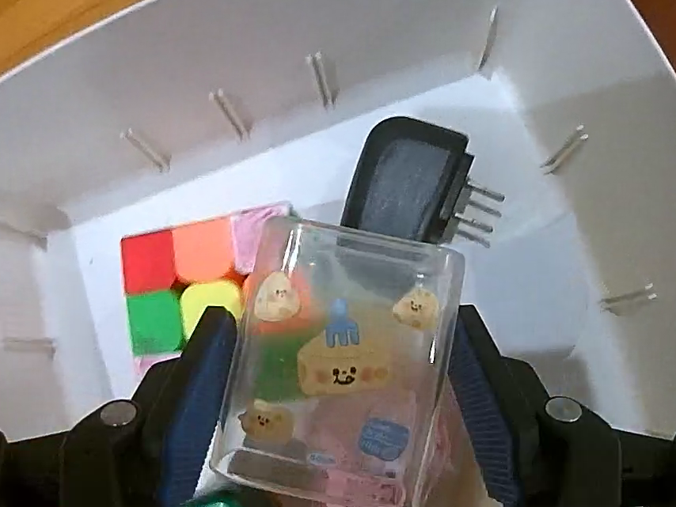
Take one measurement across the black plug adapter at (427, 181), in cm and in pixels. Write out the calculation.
True span ≈ 5.4 cm
Endpoints: (356, 167), (504, 197)
Span in the image = √((504 - 356)² + (197 - 167)²) = 151 px
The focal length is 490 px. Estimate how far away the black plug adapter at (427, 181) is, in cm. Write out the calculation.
Distance from the camera = focal length · true span / span in the image = 490 · 5.4 / 151 = 17.5 cm
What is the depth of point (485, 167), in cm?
18.3
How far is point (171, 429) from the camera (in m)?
0.07
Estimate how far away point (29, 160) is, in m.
0.15
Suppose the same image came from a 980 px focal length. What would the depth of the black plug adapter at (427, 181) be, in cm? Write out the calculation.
Distance from the camera = focal length · true span / span in the image = 980 · 5.4 / 151 = 35.0 cm
